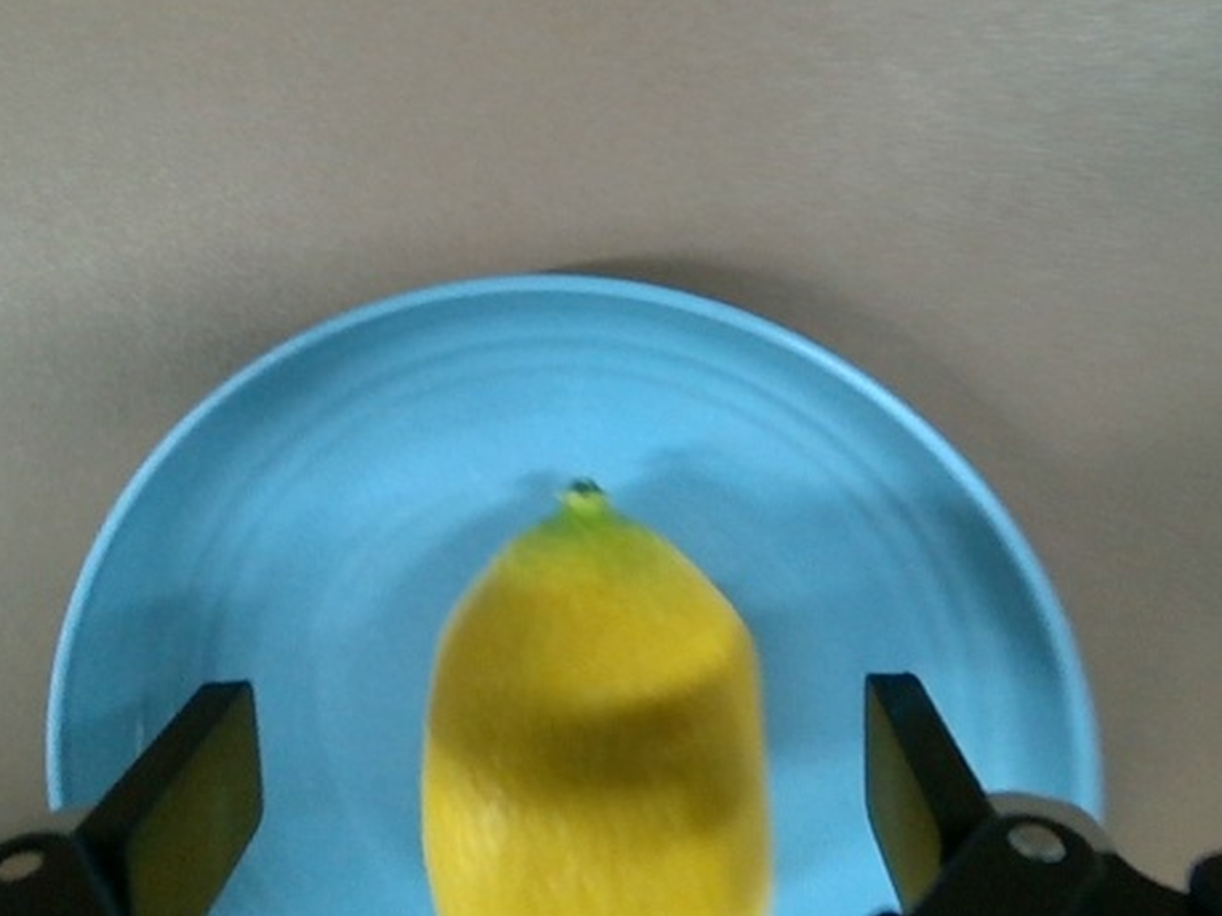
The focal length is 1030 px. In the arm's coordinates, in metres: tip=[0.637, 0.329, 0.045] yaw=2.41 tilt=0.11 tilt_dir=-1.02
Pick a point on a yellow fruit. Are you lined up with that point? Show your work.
Yellow fruit: at (592, 722)
Spot straight below the gripper: (564, 690)
Error right in the image ≈ 0.006 m
Error up in the image ≈ 0.000 m
Image right, in the arm's axes = (cos(yaw), sin(yaw)) = (cos(2.41), sin(2.41)) = (-0.744, 0.668)
Image up, in the arm's axes = (-sin(yaw), cos(yaw)) = (-0.668, -0.744)
Move = error right * image right + error up * image up = 0.006 * (-0.744, 0.668) + 0.000 * (-0.668, -0.744) = (-0.004, 0.004) m
Goal = tip + move = (0.637, 0.329) + (-0.004, 0.004) = (0.633, 0.333) m
Length of the move = sqrt((-0.004)^2 + 0.004^2) = 0.006 m
Lined up (within 0.02 m)? 0.006 < 0.02, so yes
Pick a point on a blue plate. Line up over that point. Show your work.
Blue plate: at (296, 539)
Spot straight below the gripper: (564, 690)
Error right in the image ≈ -0.060 m
Error up in the image ≈ 0.012 m
Image right, in the arm's axes = (cos(yaw), sin(yaw)) = (cos(2.41), sin(2.41)) = (-0.744, 0.668)
Image up, in the arm's axes = (-sin(yaw), cos(yaw)) = (-0.668, -0.744)
Move = error right * image right + error up * image up = -0.060 * (-0.744, 0.668) + 0.012 * (-0.668, -0.744) = (0.037, -0.049) m
Goal = tip + move = (0.637, 0.329) + (0.037, -0.049) = (0.674, 0.280) m
Length of the move = sqrt(0.037^2 + (-0.049)^2) = 0.061 m
Already lined up (within 0.02 m)? 0.061 >= 0.02, so no
